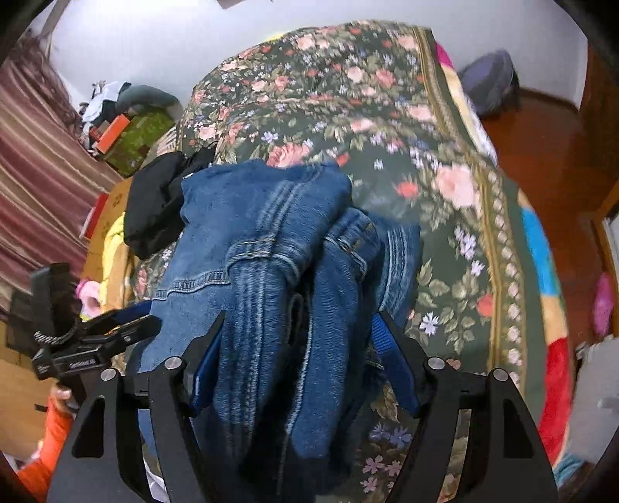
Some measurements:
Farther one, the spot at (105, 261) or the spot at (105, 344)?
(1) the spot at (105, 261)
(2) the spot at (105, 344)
(1)

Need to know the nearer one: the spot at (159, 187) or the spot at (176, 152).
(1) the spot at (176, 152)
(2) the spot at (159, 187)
(2)

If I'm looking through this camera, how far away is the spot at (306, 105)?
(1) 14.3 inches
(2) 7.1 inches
(1)

